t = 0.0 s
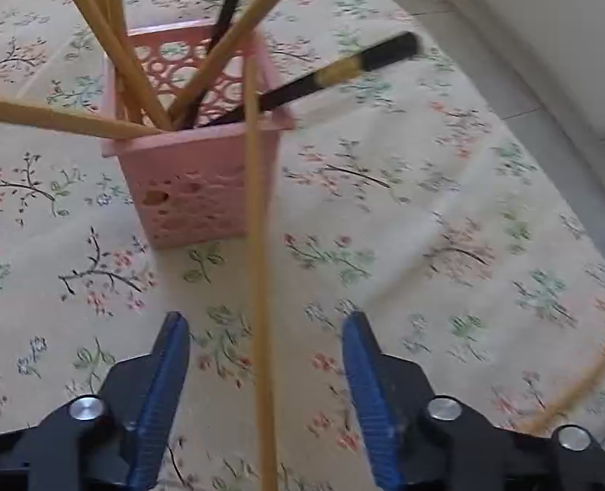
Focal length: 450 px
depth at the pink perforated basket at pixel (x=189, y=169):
184 mm
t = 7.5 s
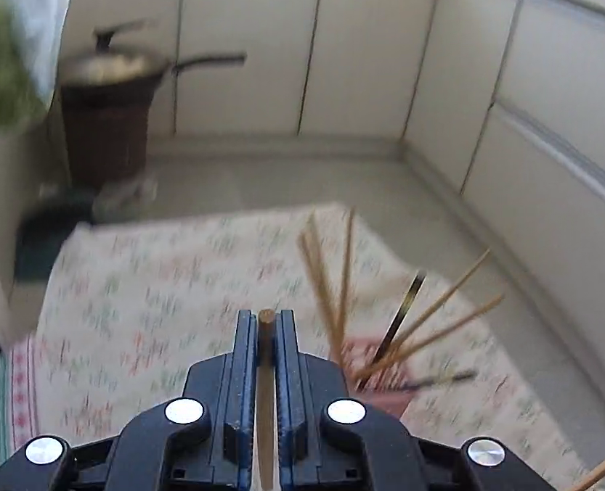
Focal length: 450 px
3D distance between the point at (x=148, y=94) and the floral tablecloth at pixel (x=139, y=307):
644 mm
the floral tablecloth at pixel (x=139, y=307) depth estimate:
518 mm
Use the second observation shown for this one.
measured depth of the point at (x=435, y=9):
1275 mm
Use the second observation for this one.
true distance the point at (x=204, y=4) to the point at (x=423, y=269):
929 mm
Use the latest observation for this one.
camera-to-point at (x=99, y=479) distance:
62 mm
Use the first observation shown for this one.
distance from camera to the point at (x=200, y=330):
230 mm
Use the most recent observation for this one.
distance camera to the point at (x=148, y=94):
967 mm
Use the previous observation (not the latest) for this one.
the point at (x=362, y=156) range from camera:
294 mm
